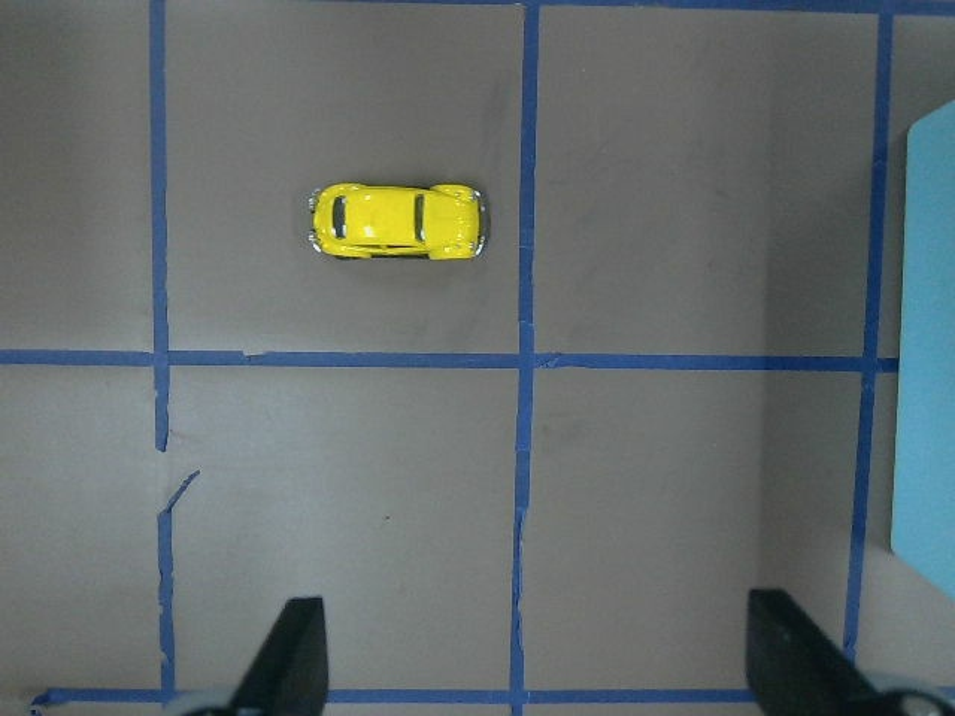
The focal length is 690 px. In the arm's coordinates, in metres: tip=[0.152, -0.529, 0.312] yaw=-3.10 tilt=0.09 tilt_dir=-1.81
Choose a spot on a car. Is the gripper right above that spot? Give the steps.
Car: at (360, 223)
Going straight down, the gripper lands at: (488, 433)
Offset right in the image ≈ -0.077 m
Offset up in the image ≈ 0.138 m
Image right, in the arm's axes = (cos(yaw), sin(yaw)) = (cos(-3.10), sin(-3.10)) = (-0.999, -0.042)
Image up, in the arm's axes = (-sin(yaw), cos(yaw)) = (0.042, -0.999)
Move = offset right × image right + offset up × image up = -0.077 × (-0.999, -0.042) + 0.138 × (0.042, -0.999) = (0.083, -0.135) m
Target = tip + move = (0.152, -0.529) + (0.083, -0.135) = (0.235, -0.664) m
Length of the move = √(0.083² + (-0.135)²) = 0.158 m
Lined up (within 0.02 m)? 0.158 ≥ 0.02, so no
